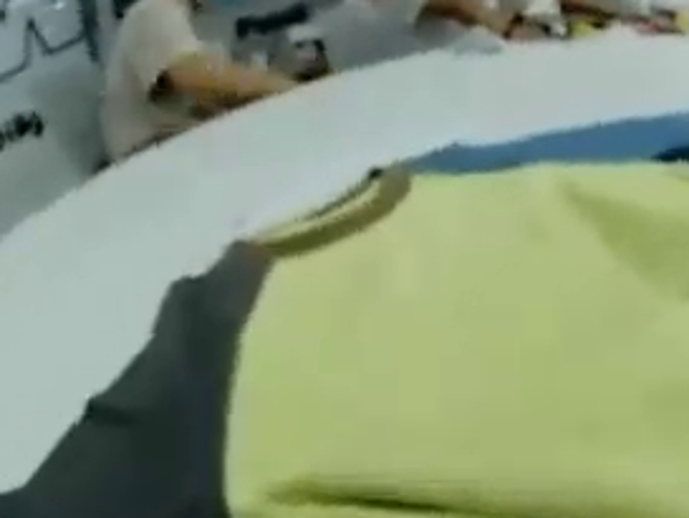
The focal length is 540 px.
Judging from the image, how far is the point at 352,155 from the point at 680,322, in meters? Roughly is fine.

Around 0.35 m.

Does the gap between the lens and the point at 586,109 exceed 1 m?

nope

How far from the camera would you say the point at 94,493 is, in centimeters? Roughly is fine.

It's roughly 18 cm from the lens.

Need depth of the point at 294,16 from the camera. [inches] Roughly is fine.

I'd say 105 in.

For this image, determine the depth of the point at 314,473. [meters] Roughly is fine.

That's 0.15 m.

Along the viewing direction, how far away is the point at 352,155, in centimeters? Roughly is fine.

It's about 47 cm away.

